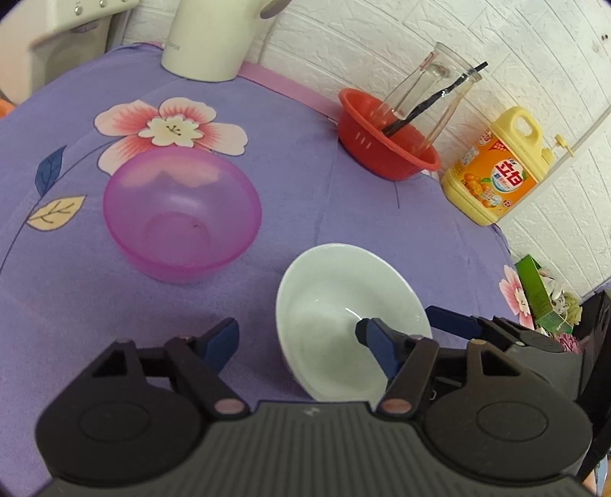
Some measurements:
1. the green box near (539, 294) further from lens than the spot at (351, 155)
yes
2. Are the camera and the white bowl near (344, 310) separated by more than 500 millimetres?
no
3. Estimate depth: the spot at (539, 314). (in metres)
about 0.603 metres
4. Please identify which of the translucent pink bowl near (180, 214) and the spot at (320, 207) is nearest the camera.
the translucent pink bowl near (180, 214)
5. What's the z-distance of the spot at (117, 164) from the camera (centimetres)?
about 18.8 centimetres
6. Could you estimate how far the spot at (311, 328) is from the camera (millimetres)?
about 176 millimetres
